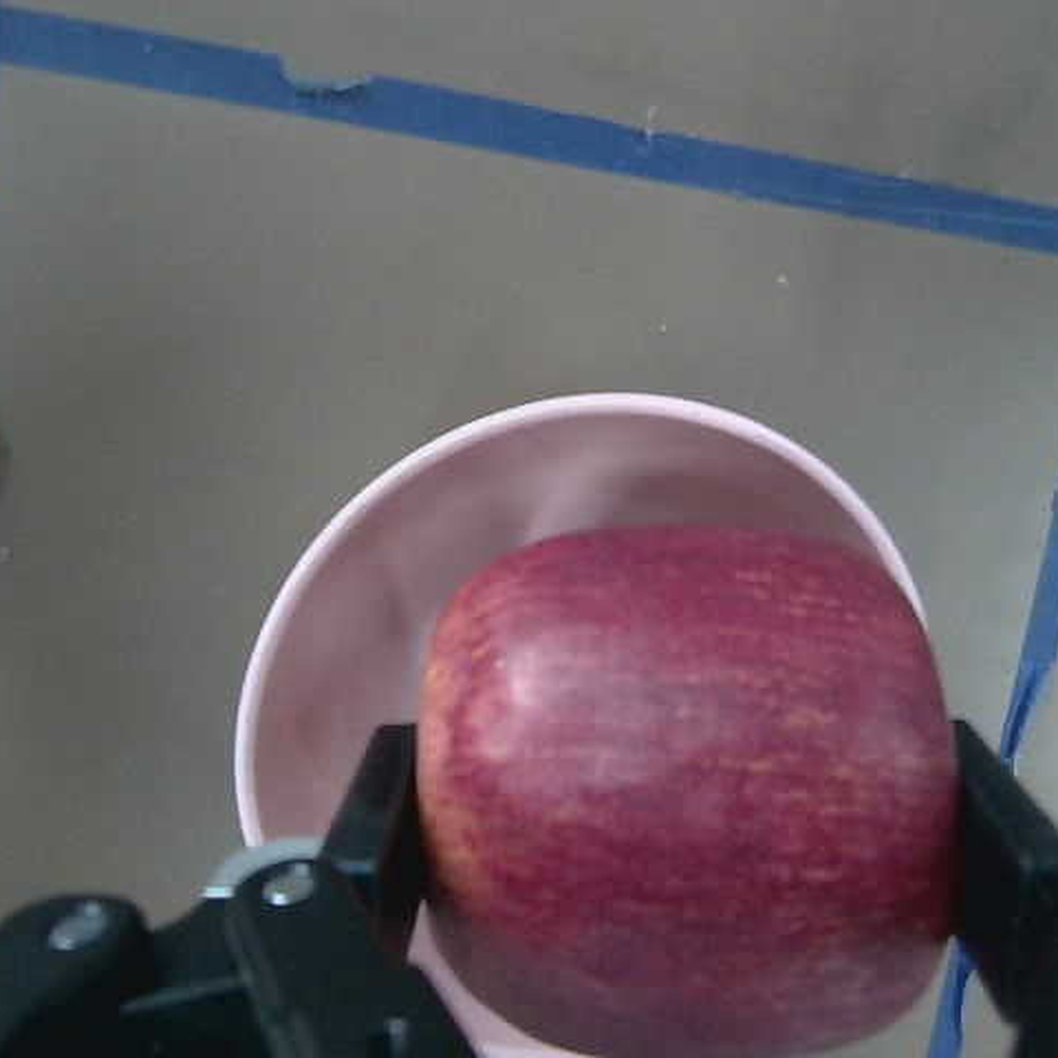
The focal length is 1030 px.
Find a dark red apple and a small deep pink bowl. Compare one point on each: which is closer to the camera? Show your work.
Dark red apple: at (688, 781), depth ≈ 12.5 cm
Small deep pink bowl: at (594, 461), depth ≈ 19.1 cm
Depths: 12.5 < 19.1
Answer: dark red apple
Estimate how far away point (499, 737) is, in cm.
12.9
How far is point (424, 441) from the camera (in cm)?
21.3
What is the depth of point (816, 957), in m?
0.126
